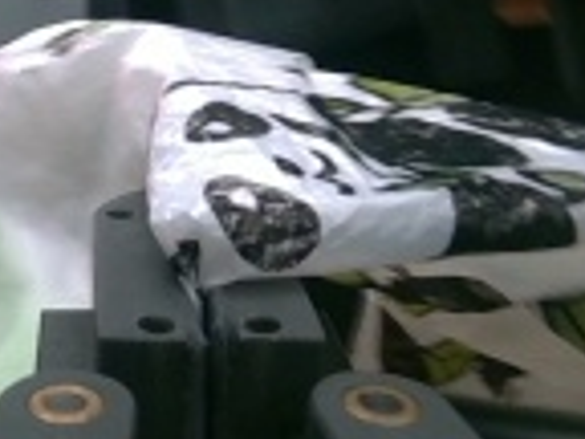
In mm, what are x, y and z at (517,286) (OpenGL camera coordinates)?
(27, -8, -118)

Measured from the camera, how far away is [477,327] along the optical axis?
0.121m

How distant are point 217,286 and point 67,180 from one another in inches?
2.95

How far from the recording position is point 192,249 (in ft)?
0.308

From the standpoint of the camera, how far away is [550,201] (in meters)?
0.113

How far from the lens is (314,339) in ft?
0.275

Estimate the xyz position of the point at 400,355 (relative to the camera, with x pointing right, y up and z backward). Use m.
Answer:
(0.013, -0.018, -0.121)

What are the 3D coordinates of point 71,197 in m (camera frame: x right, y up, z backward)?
(-0.041, 0.004, -0.158)

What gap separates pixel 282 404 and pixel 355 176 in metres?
0.034

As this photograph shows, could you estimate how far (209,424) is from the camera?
8.6 cm

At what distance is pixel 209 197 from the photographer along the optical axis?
9.7 cm

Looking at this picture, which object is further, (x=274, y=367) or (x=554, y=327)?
(x=554, y=327)

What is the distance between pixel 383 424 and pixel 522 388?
0.057 metres

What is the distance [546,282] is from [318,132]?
0.112 ft

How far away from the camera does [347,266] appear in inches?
3.97

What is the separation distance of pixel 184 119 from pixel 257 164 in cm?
2.1

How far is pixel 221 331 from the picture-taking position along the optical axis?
8.5cm

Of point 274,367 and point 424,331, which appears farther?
point 424,331

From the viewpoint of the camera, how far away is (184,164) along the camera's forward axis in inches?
4.17
